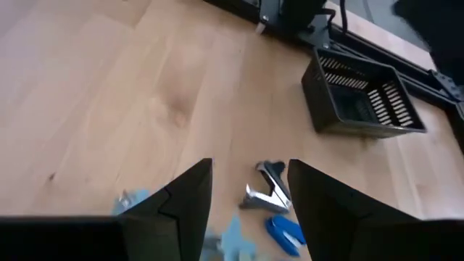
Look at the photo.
How far in the gripper's pointing direction does the blue mini stapler lie beyond the fingertips? Report lengths in metres. Roughly is fine. Reply in plain English.
Approximately 0.07 m.

In the gripper's own frame, where vertically is the blue mini stapler compared with the gripper's line of pointing? Report lengths in metres. Roughly is fine. Reply in plain English.
It's 0.11 m down.

Does the end effector need a leftward or rightward shift to align with the blue mini stapler? Reply in plain English.
The answer is right.

